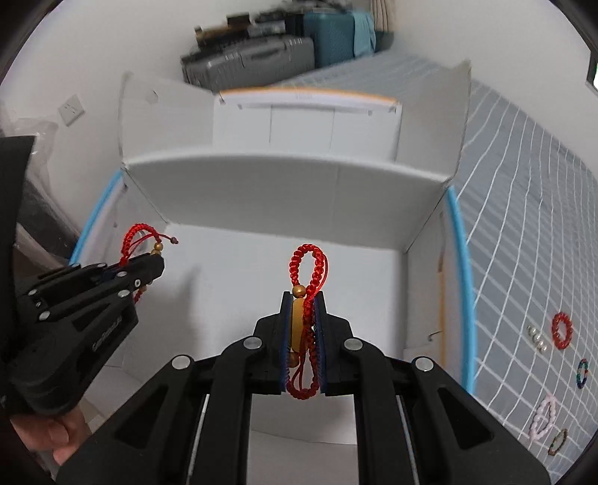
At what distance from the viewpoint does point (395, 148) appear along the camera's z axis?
0.353 m

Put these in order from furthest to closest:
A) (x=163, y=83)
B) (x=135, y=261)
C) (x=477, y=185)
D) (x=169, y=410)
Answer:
(x=477, y=185)
(x=163, y=83)
(x=135, y=261)
(x=169, y=410)

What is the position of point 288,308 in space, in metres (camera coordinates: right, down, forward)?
(-0.008, 0.029, 0.101)

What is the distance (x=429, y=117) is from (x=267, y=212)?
216mm

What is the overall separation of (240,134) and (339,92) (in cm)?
19.5

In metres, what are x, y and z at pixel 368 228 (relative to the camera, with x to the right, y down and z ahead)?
(0.065, -0.016, 0.232)

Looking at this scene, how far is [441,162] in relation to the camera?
0.580 feet

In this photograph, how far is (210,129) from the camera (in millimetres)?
373

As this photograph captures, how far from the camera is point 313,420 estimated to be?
173 millimetres

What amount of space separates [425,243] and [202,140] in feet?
1.260

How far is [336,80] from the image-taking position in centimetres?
59.7

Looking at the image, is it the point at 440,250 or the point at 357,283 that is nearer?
the point at 440,250

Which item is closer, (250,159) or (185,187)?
(250,159)

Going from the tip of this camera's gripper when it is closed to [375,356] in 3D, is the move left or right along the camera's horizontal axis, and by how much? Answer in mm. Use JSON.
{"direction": "right", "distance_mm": 22}

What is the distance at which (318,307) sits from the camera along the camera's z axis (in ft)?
0.334

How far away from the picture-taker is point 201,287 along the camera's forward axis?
24.5cm

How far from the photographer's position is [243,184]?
0.205 m

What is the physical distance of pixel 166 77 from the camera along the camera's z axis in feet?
1.809

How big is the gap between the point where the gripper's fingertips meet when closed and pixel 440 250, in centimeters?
11.5

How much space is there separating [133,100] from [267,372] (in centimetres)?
31.1

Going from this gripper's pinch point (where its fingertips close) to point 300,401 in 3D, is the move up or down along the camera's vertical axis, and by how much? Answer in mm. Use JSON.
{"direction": "down", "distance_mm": 115}

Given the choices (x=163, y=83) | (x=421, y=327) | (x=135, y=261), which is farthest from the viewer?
(x=163, y=83)

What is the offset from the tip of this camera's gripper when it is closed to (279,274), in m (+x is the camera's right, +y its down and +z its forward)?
(-0.030, -0.002, 0.121)

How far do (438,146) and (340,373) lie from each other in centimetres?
21.8

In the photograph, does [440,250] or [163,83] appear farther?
[163,83]

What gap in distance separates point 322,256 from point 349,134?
30.8 cm

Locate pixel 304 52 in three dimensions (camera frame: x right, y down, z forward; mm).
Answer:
(-5, -692, 624)
